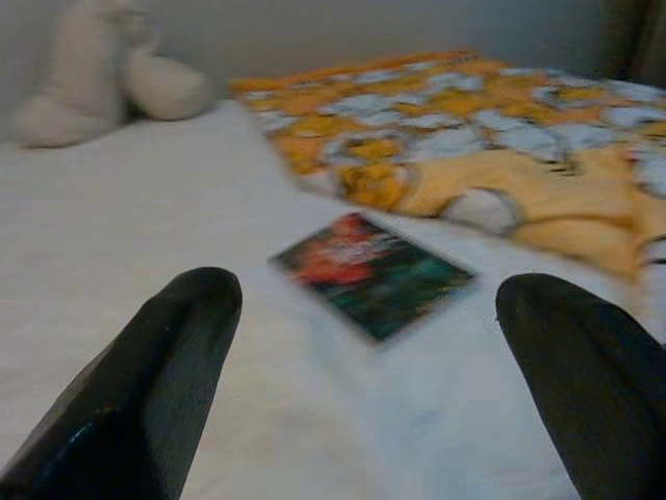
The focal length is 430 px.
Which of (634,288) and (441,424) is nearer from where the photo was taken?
(441,424)

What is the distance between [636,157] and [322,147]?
487 millimetres

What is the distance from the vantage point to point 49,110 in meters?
0.973

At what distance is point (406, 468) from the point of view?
291mm

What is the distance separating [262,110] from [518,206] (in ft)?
2.377

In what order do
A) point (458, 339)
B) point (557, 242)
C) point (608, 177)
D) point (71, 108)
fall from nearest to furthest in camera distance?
point (458, 339), point (557, 242), point (608, 177), point (71, 108)

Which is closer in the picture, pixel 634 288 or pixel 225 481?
pixel 225 481

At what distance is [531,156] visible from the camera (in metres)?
0.608

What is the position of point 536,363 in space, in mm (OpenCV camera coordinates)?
(42, 24, 89)

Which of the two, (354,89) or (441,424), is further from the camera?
(354,89)

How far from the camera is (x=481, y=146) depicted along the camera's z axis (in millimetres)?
721

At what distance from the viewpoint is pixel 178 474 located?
0.237 ft

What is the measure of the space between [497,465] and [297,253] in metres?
0.308

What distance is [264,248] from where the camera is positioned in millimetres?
534

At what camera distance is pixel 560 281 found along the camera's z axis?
3.65 inches

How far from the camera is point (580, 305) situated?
3.07 inches

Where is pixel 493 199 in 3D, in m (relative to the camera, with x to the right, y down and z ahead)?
(0.185, -0.059, 0.499)

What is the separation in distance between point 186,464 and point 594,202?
20.08 inches

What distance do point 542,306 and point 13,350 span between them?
51.2 centimetres

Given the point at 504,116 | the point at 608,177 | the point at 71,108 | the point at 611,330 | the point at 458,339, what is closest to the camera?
the point at 611,330

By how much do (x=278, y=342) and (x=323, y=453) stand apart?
0.118 m

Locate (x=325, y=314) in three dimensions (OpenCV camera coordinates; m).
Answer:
(-0.014, 0.065, 0.416)

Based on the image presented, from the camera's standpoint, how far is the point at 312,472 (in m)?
0.290
